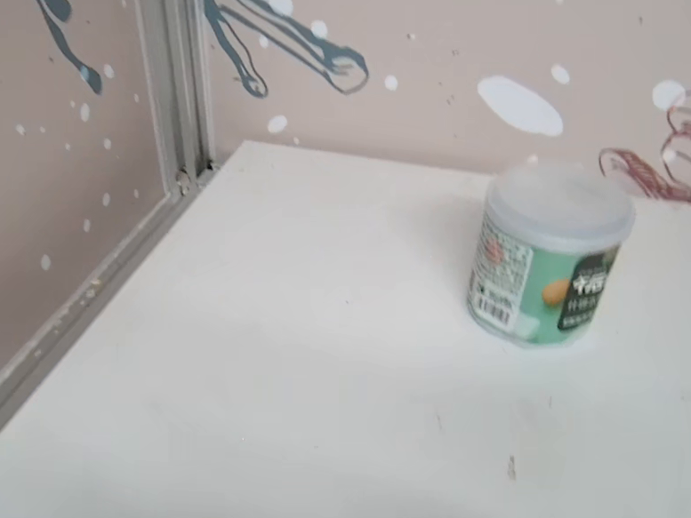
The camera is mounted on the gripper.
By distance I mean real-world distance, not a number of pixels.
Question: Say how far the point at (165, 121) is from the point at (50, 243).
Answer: Close to 158 mm.

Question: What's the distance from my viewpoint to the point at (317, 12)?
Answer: The point at (317, 12) sits about 461 mm away.

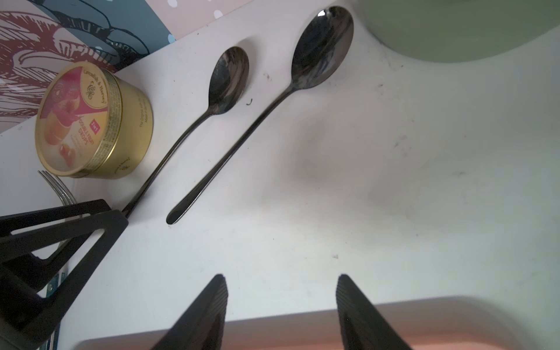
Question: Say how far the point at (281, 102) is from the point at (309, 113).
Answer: Close to 26 mm.

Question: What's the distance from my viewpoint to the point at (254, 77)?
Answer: The point at (254, 77) sits about 172 mm away.

